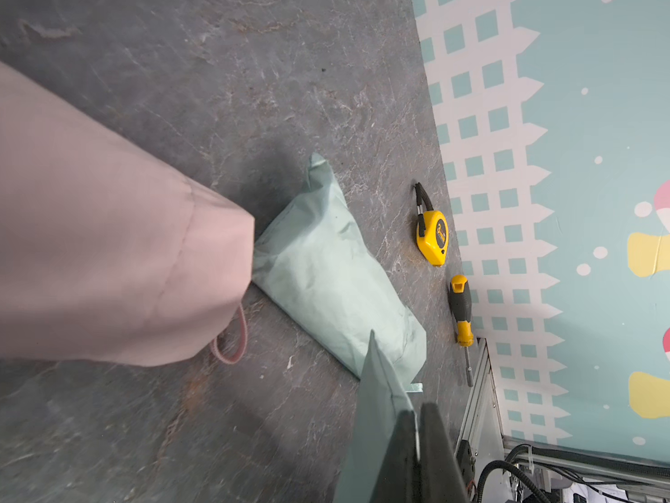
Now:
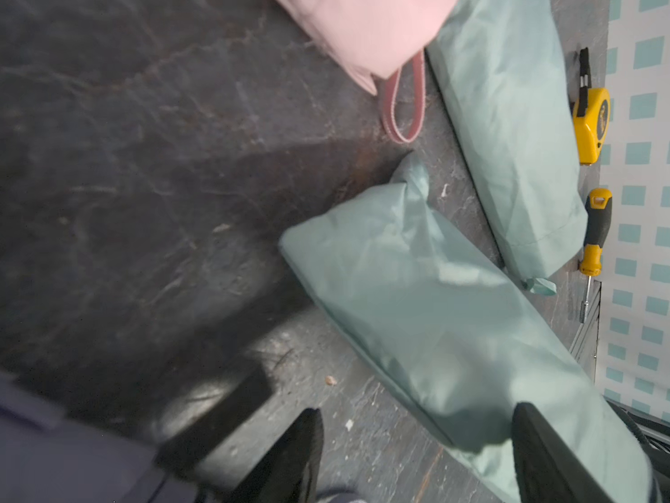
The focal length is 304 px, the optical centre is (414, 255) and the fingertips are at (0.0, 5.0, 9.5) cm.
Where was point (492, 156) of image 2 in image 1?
[323, 333]
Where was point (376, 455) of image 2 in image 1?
out of view
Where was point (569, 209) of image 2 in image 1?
[402, 342]
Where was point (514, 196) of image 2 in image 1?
[351, 350]
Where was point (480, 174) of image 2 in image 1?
[319, 341]
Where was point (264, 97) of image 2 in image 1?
[79, 397]
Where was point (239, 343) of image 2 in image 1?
out of view
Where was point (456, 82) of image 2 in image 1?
[276, 298]
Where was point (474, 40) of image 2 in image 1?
[280, 277]
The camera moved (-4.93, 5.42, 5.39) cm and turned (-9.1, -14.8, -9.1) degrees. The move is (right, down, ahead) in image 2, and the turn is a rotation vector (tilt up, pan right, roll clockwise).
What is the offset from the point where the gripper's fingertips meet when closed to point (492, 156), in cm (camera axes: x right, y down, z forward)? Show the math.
Match in image 1: (323, 333)
Lens distortion: small, but non-square pixels can throw off triangulation
Estimated depth ≈ 15.2 cm
Right of the camera ≈ 3.9 cm
Down from the camera ≈ -4.6 cm
Offset = (right, down, depth) − fingertips = (3.9, -4.6, 15.2) − (0.0, 5.0, 9.5) = (3.9, -9.6, 5.7) cm
Would the fingertips close on that exact spot? no
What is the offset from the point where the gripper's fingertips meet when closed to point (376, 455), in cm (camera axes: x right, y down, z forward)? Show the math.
Match in image 1: out of view, so can't triangulate
Estimated depth ≈ 14.8 cm
Right of the camera ≈ -1.9 cm
Down from the camera ≈ 9.1 cm
Offset = (right, down, depth) − fingertips = (-1.9, 9.1, 14.8) − (0.0, 5.0, 9.5) = (-1.9, 4.1, 5.3) cm
Would the fingertips close on that exact spot? no
